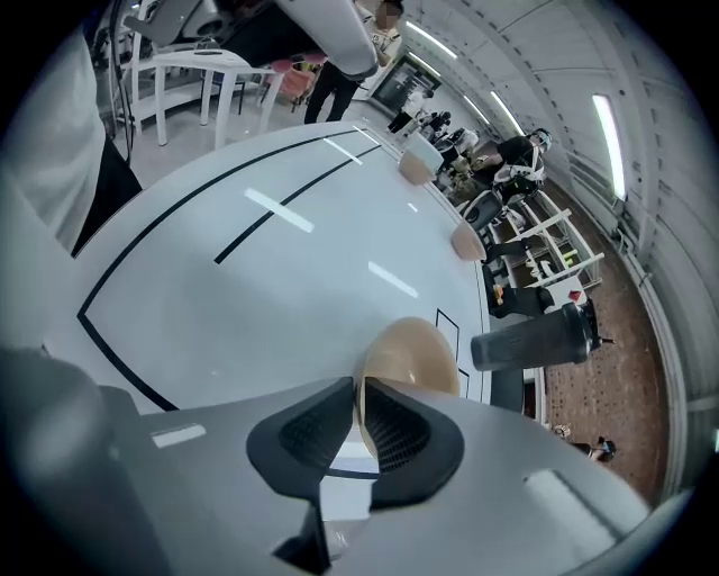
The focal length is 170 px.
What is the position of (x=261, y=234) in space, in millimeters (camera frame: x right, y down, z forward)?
(-91, -52, 142)

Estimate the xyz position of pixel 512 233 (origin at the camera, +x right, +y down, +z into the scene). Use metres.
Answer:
(3.009, -1.131, 2.587)

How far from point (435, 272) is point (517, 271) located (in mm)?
3514

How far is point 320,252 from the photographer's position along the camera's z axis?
16.9 cm

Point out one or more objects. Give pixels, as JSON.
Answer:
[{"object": "dark bottle", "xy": [534, 339]}]

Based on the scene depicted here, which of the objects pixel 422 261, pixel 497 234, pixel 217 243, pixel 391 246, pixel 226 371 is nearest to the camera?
pixel 226 371

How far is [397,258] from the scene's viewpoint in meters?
0.23

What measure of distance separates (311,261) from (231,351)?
0.336 ft

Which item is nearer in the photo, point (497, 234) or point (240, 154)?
point (240, 154)

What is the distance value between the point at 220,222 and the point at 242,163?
0.10 metres

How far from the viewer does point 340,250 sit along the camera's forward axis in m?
0.18

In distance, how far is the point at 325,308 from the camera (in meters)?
0.15

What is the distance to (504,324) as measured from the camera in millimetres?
1954

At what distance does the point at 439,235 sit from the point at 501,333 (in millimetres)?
240

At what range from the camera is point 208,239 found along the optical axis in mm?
114

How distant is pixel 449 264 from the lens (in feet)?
1.08

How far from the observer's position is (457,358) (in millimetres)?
233

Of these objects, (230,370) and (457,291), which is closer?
(230,370)
